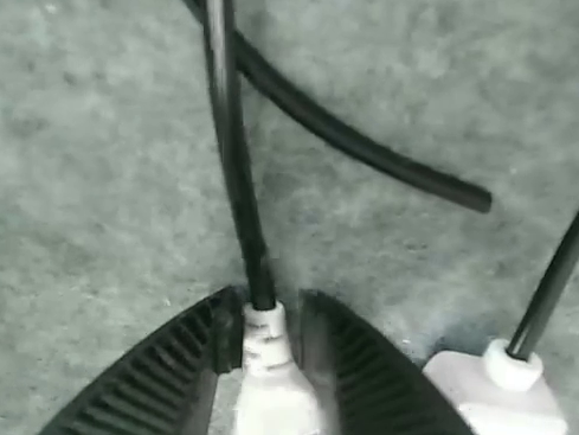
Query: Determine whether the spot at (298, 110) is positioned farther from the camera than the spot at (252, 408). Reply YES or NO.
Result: NO
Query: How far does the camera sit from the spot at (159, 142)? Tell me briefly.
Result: About 101 mm.
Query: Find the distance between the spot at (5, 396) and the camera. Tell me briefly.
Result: It's about 132 mm away.
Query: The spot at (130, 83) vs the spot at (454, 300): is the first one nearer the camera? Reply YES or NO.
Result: YES
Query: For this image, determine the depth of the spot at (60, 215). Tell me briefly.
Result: It's roughly 108 mm from the lens.
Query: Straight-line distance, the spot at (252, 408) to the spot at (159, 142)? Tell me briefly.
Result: roughly 63 mm
